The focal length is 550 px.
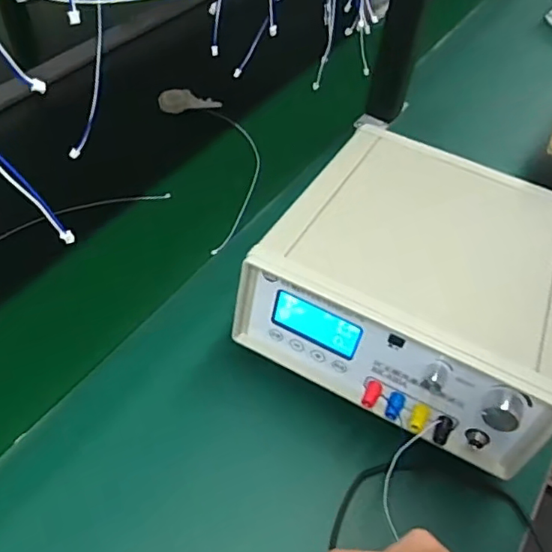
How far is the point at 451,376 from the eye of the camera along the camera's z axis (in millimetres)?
417

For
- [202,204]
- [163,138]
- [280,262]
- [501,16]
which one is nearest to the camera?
[280,262]

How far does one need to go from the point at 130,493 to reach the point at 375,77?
0.595m

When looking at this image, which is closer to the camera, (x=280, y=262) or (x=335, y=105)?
(x=280, y=262)

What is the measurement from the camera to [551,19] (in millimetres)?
992

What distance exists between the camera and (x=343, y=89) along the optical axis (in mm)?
745

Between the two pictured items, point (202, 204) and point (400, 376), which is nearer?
point (400, 376)

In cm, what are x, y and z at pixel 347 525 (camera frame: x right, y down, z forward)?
(5.7, 20.1, 45.8)

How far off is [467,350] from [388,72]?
0.474 metres

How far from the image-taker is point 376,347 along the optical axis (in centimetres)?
44.1

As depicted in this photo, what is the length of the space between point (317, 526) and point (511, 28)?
85.4 cm

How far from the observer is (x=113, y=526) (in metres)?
0.459

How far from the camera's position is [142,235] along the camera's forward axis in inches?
27.11

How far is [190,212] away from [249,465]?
33.6 centimetres

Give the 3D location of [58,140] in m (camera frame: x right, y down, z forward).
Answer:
(-0.287, -0.179, 0.716)

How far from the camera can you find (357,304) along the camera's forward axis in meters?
0.421

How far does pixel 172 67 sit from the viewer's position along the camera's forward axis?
0.790 meters

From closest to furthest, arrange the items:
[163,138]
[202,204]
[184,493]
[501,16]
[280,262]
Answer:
[280,262], [184,493], [202,204], [163,138], [501,16]

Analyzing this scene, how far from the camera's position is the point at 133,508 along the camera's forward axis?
46.8cm

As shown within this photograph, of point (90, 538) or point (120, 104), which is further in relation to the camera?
point (120, 104)

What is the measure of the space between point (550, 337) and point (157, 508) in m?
0.339

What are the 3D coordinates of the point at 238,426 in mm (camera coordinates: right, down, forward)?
(-35, 132, 496)

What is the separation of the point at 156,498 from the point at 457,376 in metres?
0.267
